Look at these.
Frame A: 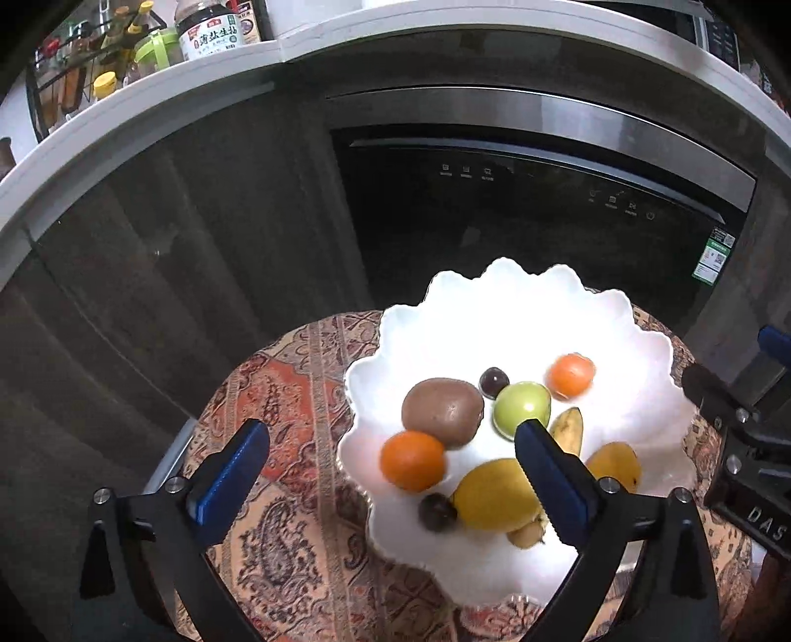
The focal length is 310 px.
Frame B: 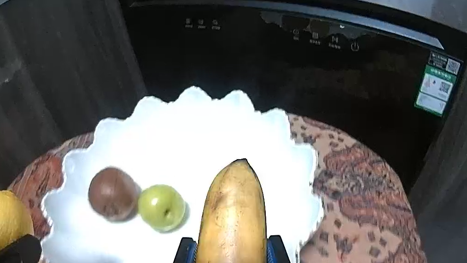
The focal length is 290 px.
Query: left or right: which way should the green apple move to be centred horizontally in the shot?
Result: right
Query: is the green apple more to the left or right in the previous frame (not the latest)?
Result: right
